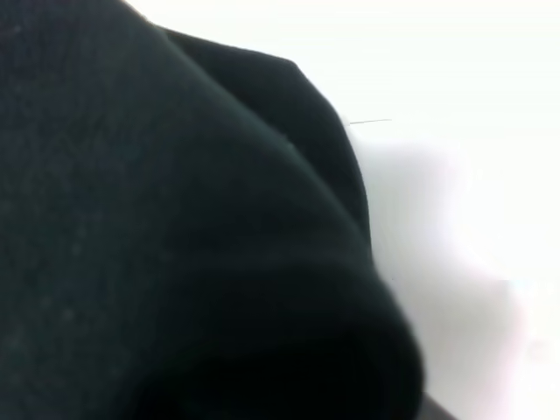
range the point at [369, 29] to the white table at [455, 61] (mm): 47
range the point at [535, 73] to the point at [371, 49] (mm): 91
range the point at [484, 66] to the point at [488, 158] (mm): 50
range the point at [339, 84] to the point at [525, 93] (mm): 100
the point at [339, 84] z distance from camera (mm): 250
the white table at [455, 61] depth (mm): 270
